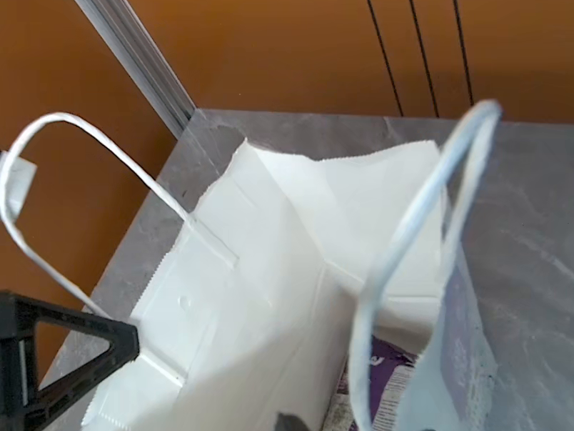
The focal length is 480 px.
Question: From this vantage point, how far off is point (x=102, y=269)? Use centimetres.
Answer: I'd estimate 70.3 centimetres.

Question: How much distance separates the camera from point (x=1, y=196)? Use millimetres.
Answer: Looks like 223 millimetres.

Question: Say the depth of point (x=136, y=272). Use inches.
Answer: Somewhere near 25.7 inches.

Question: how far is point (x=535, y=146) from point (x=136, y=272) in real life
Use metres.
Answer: 0.471 metres

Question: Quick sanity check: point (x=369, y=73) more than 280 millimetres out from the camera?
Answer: yep

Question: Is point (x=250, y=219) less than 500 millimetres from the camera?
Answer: yep

